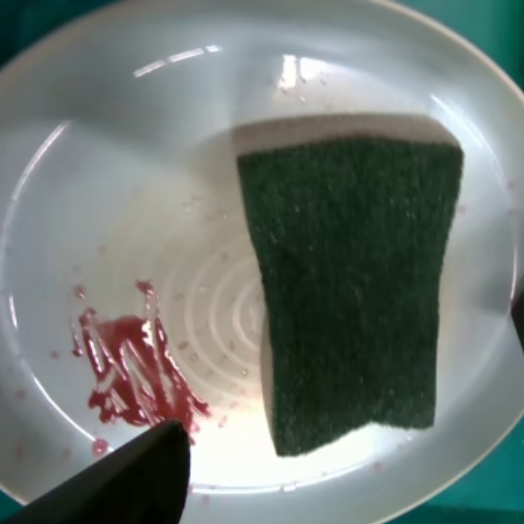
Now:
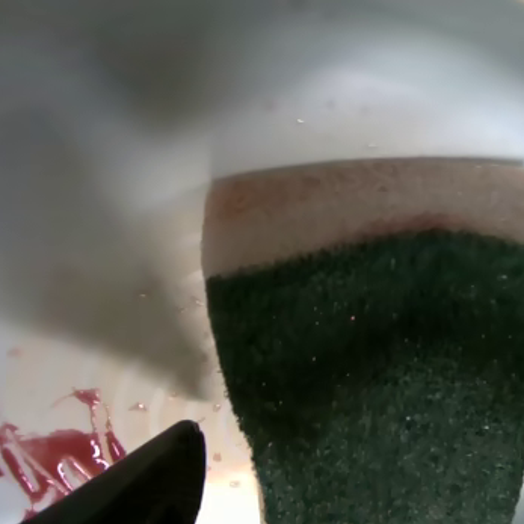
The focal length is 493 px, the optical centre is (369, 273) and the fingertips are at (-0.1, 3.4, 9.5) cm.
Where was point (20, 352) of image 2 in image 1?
[105, 249]
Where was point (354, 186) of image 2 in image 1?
[318, 122]
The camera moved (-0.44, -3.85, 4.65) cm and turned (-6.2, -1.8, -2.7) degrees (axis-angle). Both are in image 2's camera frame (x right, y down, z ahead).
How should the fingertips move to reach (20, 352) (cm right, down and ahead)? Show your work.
Match in image 1: (105, 249)
Lens distortion: small
Corrected for the turn = (105, 249) rotated by (6.2, 1.8, 2.7) degrees = (124, 184)
Shift in y = 184 − 352 = -168 px
Pixels from centre = 184 − 273 = -89 px
Depth = (focal length × move down − pixels from centre × move ahead) ÷ shift = (493 × (-3.85) − (-89) × 4.65) ÷ (-168) = (-1898.05 − (-413.85)) ÷ (-168) = -1484.2 ÷ (-168) = 8.8 cm
Right of the camera = (x − centre x) × depth ÷ focal length = (20 − 369) × 8.8 ÷ 493 = -6.2 cm
Down from the camera = (y − centre y) × depth ÷ focal length = (352 − 273) × 8.8 ÷ 493 = 1.4 cm
Offset = (right, down, depth) − fingertips = (-6.2, 1.4, 8.8) − (-0.1, 3.4, 9.5) = (-6.1, -2.0, -0.7) cm
Between the fingers? no
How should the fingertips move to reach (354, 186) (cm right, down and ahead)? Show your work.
Match in image 1: (318, 122)
Lens distortion: small
Corrected for the turn = (318, 122) rotated by (6.2, 1.8, 2.7) degrees = (341, 60)
Shift in y = 60 − 186 = -126 px
Pixels from centre = 60 − 273 = -213 px
Depth = (focal length × move down − pixels from centre × move ahead) ÷ shift = (493 × (-3.85) − (-213) × 4.65) ÷ (-126) = (-1898.05 − (-990.45)) ÷ (-126) = -907.6 ÷ (-126) = 7.2 cm
Right of the camera = (x − centre x) × depth ÷ focal length = (354 − 369) × 7.2 ÷ 493 = -0.2 cm
Down from the camera = (y − centre y) × depth ÷ focal length = (186 − 273) × 7.2 ÷ 493 = -1.3 cm
Offset = (right, down, depth) − fingertips = (-0.2, -1.3, 7.2) − (-0.1, 3.4, 9.5) = (-0.1, -4.7, -2.3) cm
Between the fingers? no
